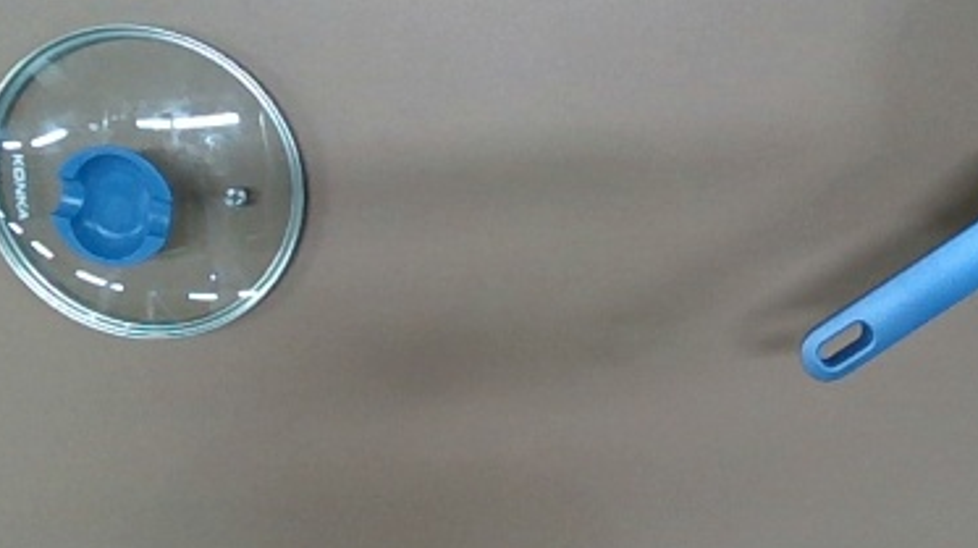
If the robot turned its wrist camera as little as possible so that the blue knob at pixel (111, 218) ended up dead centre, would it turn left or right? left
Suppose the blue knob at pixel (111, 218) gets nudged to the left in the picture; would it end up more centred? no
